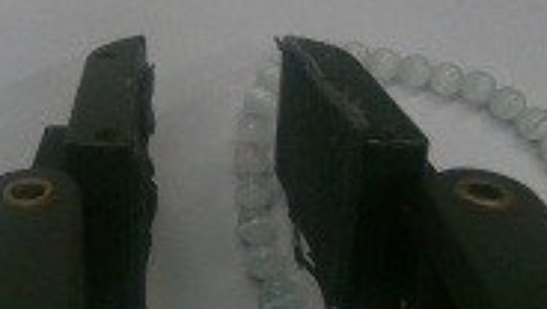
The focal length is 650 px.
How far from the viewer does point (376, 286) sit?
0.08m

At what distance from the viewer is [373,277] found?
8.1 cm

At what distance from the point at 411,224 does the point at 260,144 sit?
0.04m

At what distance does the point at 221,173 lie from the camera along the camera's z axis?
4.54 inches

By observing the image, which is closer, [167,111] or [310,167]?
[310,167]

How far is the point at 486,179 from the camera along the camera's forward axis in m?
0.08

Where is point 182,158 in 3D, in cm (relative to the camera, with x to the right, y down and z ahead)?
(-1.6, 0.1, 11.5)

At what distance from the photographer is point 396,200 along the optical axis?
7.8 centimetres

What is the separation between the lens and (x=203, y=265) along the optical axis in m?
0.11

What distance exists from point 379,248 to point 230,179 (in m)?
0.04

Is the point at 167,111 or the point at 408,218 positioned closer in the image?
the point at 408,218

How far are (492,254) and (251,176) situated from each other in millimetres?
53

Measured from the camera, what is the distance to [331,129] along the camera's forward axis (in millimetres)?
83

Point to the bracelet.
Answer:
(257, 173)

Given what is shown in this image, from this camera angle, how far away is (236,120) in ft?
0.39

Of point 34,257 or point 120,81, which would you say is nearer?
point 34,257

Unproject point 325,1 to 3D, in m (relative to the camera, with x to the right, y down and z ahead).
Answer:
(0.010, -0.032, 0.135)
